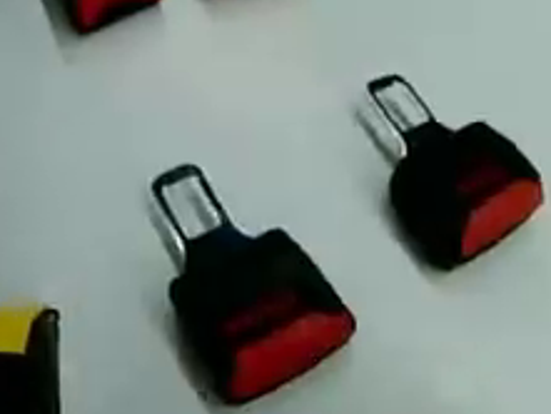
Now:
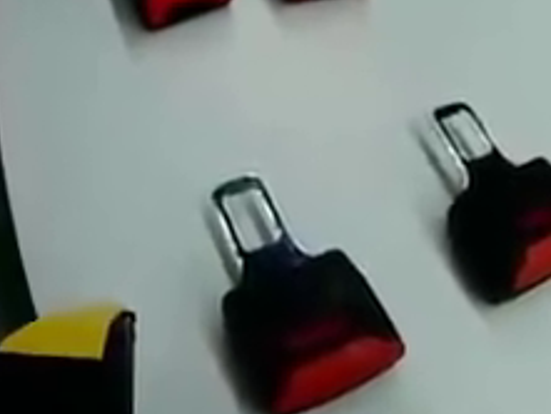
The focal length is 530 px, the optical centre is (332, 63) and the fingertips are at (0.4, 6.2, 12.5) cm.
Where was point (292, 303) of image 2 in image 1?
[239, 285]
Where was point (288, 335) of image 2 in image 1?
[237, 318]
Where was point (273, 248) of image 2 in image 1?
[214, 232]
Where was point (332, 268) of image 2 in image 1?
[275, 247]
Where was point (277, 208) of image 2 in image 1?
[216, 193]
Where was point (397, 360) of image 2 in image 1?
[349, 336]
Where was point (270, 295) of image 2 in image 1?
[216, 279]
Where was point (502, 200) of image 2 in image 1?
[442, 167]
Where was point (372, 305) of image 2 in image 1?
[318, 282]
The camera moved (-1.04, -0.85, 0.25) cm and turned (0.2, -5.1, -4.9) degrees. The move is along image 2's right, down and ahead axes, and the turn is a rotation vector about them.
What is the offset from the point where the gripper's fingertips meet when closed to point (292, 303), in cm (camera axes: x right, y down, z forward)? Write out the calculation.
Same point in image 1: (239, 285)
Lens distortion: too large to triangulate
Estimated depth ≈ 16.4 cm
Right of the camera ≈ -1.3 cm
Down from the camera ≈ 8.0 cm
Offset = (right, down, depth) − fingertips = (-1.3, 8.0, 16.4) − (0.4, 6.2, 12.5) = (-1.7, 1.8, 3.9) cm
If I closed now, would that point be between the fingertips? no
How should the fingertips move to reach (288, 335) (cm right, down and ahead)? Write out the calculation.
Same point in image 1: (237, 318)
Lens distortion: too large to triangulate
Estimated depth ≈ 15.5 cm
Right of the camera ≈ -1.4 cm
Down from the camera ≈ 8.8 cm
Offset = (right, down, depth) − fingertips = (-1.4, 8.8, 15.5) − (0.4, 6.2, 12.5) = (-1.8, 2.6, 3.0) cm
If I closed now, would that point be between the fingertips? no
